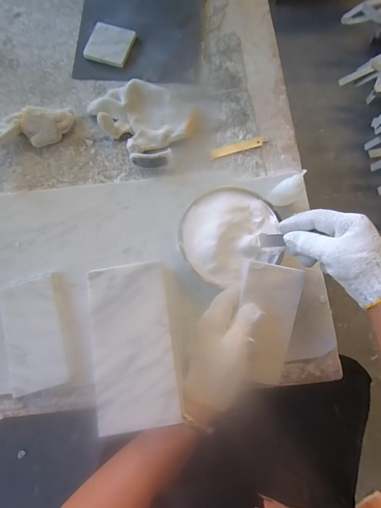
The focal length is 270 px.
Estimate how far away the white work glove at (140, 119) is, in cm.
46.3
